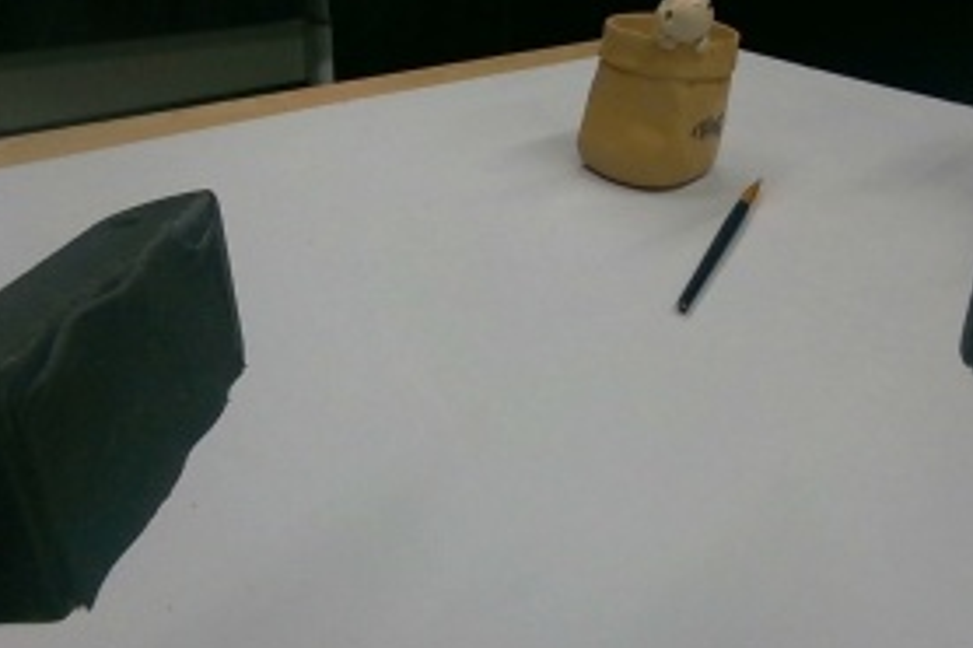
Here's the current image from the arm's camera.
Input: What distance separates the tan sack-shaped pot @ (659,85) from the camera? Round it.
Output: The distance from the camera to the tan sack-shaped pot @ (659,85) is 15 inches.
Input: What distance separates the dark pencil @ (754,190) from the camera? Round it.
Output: The distance from the camera to the dark pencil @ (754,190) is 16 inches.
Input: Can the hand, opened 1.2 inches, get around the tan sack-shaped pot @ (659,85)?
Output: no
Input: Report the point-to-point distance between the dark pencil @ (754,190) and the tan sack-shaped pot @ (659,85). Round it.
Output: The dark pencil @ (754,190) and the tan sack-shaped pot @ (659,85) are 3 inches apart.
